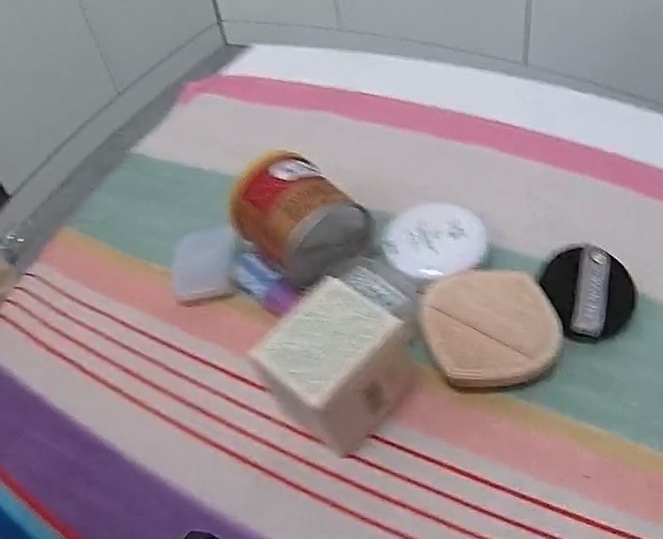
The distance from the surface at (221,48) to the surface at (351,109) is 1.327 m.
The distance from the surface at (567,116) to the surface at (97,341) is 0.349 m.
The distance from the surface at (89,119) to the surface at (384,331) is 1.349 m.
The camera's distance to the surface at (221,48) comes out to 1.594 m.
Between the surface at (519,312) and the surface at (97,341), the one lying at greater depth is the surface at (97,341).
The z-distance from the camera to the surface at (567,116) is 0.385 m.
